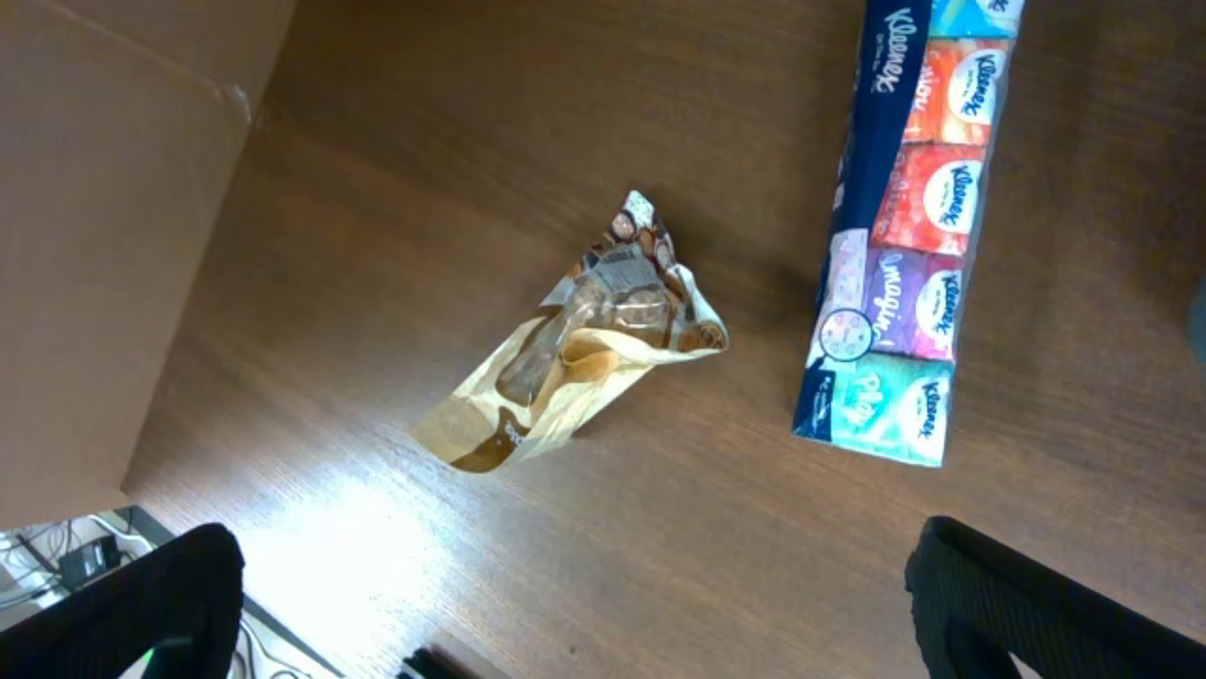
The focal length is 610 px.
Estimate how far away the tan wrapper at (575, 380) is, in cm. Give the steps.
Physical size ≈ 16.7 cm
Opposite edges: (496, 466), (682, 265)
Size in pixels = √((682 − 496)² + (466 − 265)²) = 274 px
Distance from the camera = focal length × physical size ÷ size in pixels = 610 × 16.7 ÷ 274 = 37.2 cm
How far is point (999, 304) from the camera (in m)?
0.343
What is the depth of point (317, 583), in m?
0.494
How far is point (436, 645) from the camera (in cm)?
45.4
